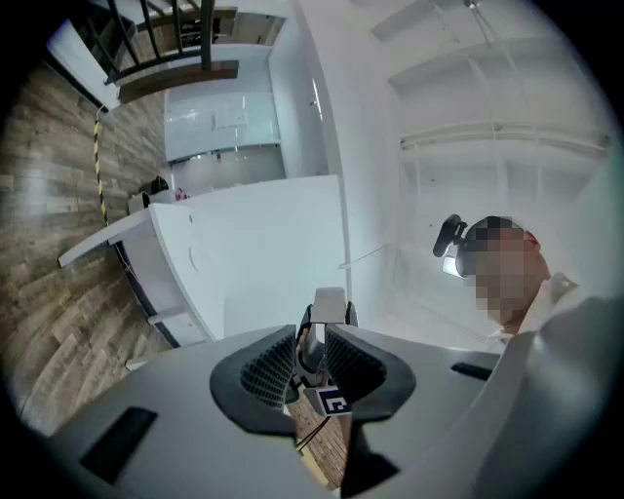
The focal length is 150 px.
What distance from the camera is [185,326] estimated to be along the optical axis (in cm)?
68.3

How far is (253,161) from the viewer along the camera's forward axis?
2553 mm

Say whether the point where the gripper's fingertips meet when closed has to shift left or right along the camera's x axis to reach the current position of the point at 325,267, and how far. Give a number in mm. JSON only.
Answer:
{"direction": "right", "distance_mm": 152}

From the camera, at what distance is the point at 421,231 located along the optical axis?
2007mm

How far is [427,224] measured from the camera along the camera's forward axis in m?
1.913

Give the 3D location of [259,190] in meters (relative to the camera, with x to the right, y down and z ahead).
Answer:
(-0.449, -0.510, 1.182)

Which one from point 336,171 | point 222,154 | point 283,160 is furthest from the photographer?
point 283,160

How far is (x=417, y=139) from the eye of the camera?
159.5cm

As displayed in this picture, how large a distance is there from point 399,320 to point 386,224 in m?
2.027

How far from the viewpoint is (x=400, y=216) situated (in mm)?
2121

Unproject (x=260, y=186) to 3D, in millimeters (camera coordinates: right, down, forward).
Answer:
(-441, -544, 1178)

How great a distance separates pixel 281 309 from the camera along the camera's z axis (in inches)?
63.84

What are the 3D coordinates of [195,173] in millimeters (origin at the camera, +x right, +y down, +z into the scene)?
(-2161, -1405, 2136)

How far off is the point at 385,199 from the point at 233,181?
268.6 cm

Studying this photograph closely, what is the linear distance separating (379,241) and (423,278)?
1.042 meters

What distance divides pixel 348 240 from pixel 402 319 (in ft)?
7.200

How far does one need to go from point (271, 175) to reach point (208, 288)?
2.643m

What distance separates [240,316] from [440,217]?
292.9 cm

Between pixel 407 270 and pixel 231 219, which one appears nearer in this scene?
pixel 231 219

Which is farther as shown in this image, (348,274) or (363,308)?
(363,308)

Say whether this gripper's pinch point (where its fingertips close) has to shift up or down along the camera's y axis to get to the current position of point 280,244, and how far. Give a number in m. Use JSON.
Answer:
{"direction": "up", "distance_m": 0.104}

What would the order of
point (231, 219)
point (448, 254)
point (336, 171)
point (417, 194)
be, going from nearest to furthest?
point (231, 219) < point (336, 171) < point (448, 254) < point (417, 194)

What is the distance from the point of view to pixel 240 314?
139.8cm

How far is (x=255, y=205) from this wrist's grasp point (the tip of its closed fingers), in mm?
1277

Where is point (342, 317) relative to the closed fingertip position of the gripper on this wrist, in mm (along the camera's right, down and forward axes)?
(50, 74, 148)

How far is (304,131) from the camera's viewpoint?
2763 mm

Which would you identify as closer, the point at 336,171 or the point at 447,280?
the point at 336,171
